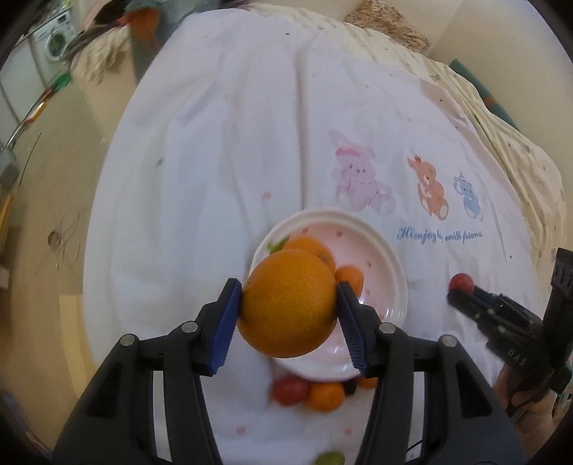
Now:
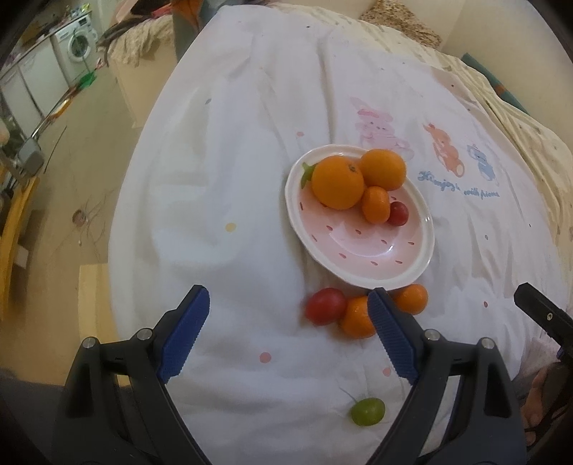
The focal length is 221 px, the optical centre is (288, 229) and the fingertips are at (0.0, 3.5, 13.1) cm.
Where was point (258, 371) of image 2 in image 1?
[235, 440]
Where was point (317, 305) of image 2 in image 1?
[283, 392]
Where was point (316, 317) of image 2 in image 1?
[283, 401]
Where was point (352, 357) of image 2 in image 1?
[317, 424]
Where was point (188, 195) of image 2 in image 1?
[146, 294]
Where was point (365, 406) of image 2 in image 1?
[327, 458]
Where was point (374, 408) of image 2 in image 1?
[335, 460]
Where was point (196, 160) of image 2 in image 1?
[150, 250]
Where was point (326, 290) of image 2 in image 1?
[292, 379]
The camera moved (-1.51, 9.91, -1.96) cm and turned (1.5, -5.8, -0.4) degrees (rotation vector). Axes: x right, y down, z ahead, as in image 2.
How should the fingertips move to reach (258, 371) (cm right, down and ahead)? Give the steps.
In image 1: (235, 440)
Lens distortion: too large to triangulate
Estimated depth: about 16.1 cm
Right of the camera: about -2.6 cm
Down from the camera: about 12.2 cm
From the fingertips = (right, down, depth) - fingertips = (-2.6, 12.2, 16.1) - (0.0, 3.5, 13.1) = (-2.6, 8.7, 3.0) cm
Between the fingers? no
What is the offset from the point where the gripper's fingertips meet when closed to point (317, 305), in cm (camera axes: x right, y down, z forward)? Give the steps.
In image 1: (283, 392)
Lens distortion: too large to triangulate
Estimated depth: about 18.7 cm
Right of the camera: about 2.6 cm
Down from the camera: about 6.7 cm
From the fingertips = (right, down, depth) - fingertips = (2.6, 6.7, 18.7) - (0.0, 3.5, 13.1) = (2.6, 3.2, 5.6) cm
Between the fingers? no
